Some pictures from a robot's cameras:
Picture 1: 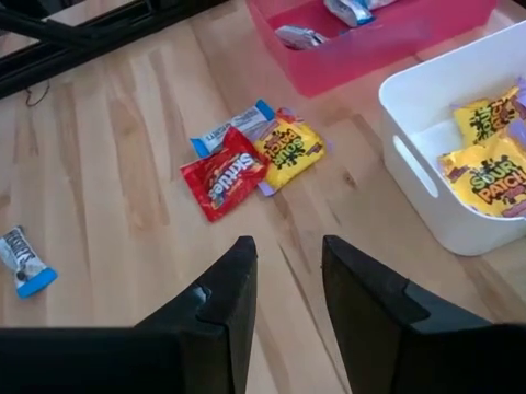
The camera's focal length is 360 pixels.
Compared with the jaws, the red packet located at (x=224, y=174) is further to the left in the image.
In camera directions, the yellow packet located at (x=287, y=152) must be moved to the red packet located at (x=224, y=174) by 2 in left, 1 in down and 0 in forward.
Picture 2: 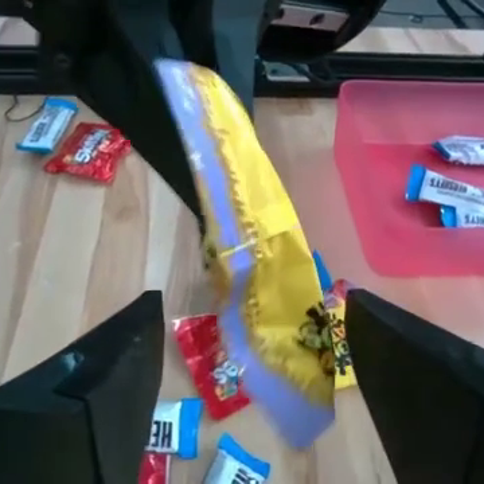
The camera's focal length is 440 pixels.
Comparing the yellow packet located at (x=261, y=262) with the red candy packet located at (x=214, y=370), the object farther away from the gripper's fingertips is the red candy packet.
